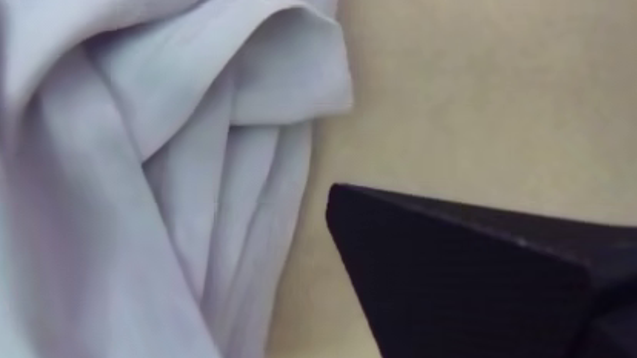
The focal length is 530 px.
**Question:** depth from camera for the surface at (290, 328)
No need to be exact.
**Answer:** About 208 mm.

**Question:** Of the surface at (451, 109) and the surface at (403, 289), which sits deeper in the scene?
**Answer:** The surface at (451, 109) is further away.

**Question:** What depth does the camera see the surface at (340, 126) at? No need to be exact.
**Answer:** 202 mm.

**Question:** Estimate depth: the surface at (271, 357). No need to be exact.
**Answer:** It's about 207 mm away.

**Question:** Could you estimate how far the surface at (339, 275) is from the camera? No need to be exact.
**Answer:** Approximately 210 mm.

**Question:** Checking: how far is the surface at (353, 3) from my camera right now? No need to be exact.
**Answer:** 198 mm, roughly.

